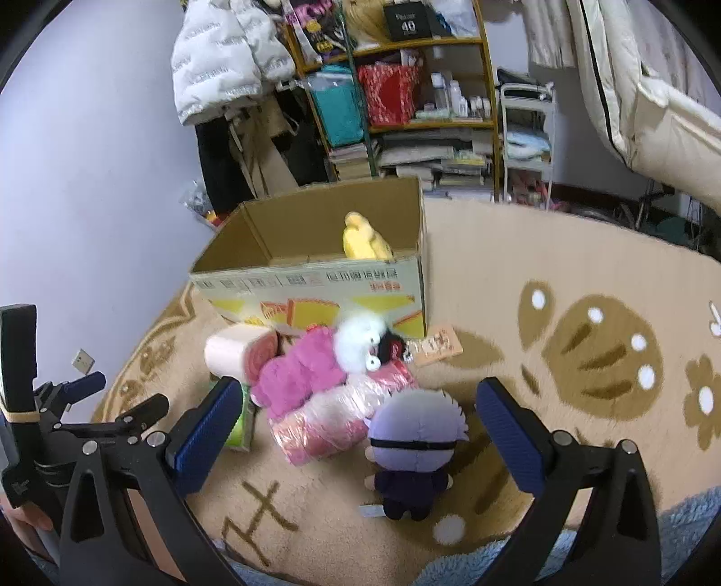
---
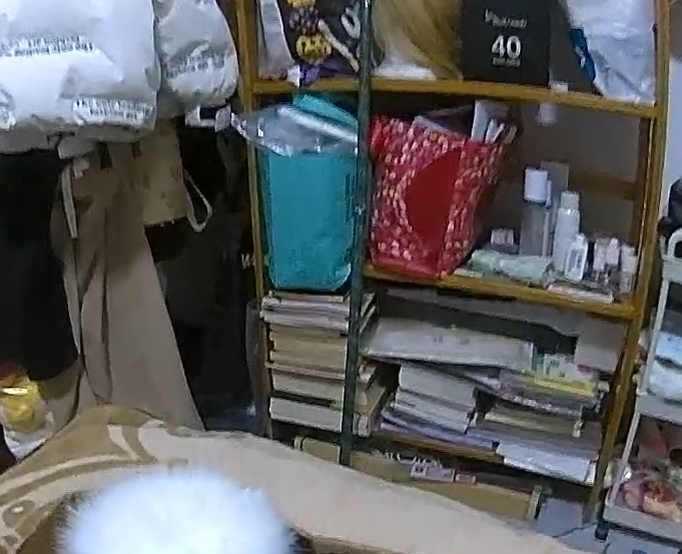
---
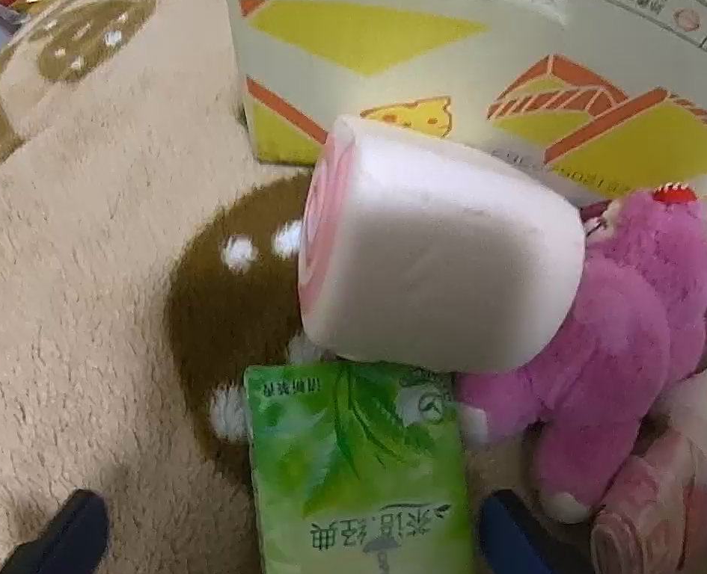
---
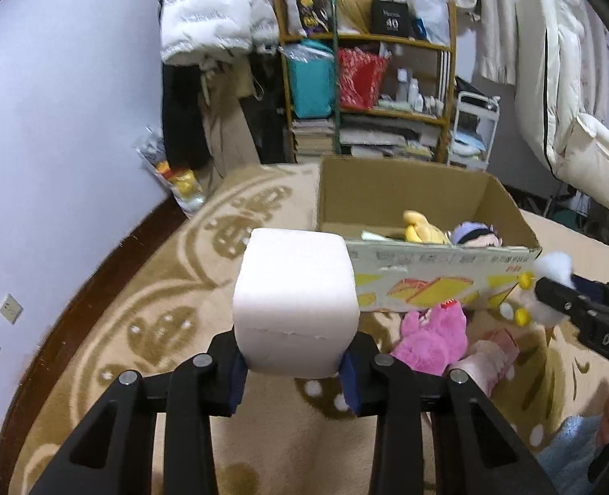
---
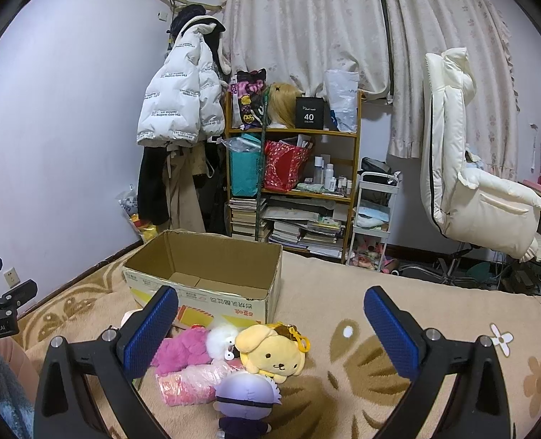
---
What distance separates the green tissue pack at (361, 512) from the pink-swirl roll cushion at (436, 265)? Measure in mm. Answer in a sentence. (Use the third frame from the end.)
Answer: distance from the green tissue pack at (361, 512) to the pink-swirl roll cushion at (436, 265) is roughly 57 millimetres
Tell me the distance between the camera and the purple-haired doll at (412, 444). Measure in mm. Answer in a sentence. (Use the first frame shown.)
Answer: The camera is separated from the purple-haired doll at (412, 444) by 174 millimetres.
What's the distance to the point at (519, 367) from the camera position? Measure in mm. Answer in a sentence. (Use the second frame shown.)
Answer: From the lens, the point at (519, 367) is about 1056 millimetres away.
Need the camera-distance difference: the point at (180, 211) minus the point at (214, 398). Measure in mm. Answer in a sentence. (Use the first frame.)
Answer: The camera's distance to the point at (180, 211) is greater than its distance to the point at (214, 398) by 963 millimetres.
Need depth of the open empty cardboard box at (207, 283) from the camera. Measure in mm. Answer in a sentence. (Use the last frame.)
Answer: The distance from the camera to the open empty cardboard box at (207, 283) is 436 millimetres.
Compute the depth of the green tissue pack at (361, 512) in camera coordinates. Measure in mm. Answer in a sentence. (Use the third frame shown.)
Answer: The green tissue pack at (361, 512) has a depth from the camera of 95 millimetres.
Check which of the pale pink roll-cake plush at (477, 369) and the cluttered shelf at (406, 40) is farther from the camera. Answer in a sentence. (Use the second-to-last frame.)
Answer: Of the two, the pale pink roll-cake plush at (477, 369) and the cluttered shelf at (406, 40), the farther is the cluttered shelf.
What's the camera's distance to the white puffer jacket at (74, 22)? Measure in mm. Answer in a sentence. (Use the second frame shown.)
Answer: Looking through the camera, the white puffer jacket at (74, 22) is about 761 millimetres away.
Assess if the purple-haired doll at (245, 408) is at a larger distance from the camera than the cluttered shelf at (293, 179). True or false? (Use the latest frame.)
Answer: False.
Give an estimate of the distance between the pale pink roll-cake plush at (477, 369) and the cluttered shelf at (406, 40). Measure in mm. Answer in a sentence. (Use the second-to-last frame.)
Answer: Taking depth into account, the pale pink roll-cake plush at (477, 369) and the cluttered shelf at (406, 40) are 1037 millimetres apart.
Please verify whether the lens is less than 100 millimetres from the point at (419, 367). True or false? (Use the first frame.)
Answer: False.
